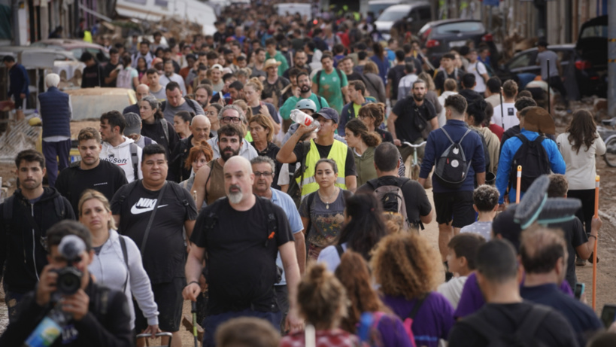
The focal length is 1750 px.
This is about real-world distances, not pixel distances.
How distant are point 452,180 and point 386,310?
9.38 metres

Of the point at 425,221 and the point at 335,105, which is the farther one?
the point at 335,105

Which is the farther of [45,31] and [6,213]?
[45,31]

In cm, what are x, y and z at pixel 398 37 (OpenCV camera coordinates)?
(351, -530, 6825)

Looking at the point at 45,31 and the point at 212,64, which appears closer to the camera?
the point at 212,64

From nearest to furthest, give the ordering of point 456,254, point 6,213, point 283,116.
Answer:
point 456,254 < point 6,213 < point 283,116

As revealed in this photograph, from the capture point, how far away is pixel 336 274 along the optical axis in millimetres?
8812

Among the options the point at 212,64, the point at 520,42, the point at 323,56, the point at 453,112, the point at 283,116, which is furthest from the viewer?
the point at 520,42

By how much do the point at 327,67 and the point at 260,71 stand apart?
5.84 metres

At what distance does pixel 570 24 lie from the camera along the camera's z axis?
65.6m

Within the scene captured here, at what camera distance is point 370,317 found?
8273 mm

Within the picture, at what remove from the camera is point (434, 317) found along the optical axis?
931 cm

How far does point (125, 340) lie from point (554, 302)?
7.05ft

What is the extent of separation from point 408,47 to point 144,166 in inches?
961

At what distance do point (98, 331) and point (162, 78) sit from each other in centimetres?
2592

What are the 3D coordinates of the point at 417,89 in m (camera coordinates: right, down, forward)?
(1.51, -1.14, 24.03)

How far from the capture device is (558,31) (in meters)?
69.2

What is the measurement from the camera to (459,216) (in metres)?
18.2

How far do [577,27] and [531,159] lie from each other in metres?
45.6

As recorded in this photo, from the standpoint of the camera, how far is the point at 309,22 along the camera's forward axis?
78.2m

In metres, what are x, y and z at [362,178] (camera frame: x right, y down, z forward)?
(0.55, 0.05, 17.47)

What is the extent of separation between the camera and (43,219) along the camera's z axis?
1296 centimetres

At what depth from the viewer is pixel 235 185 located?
11687 millimetres
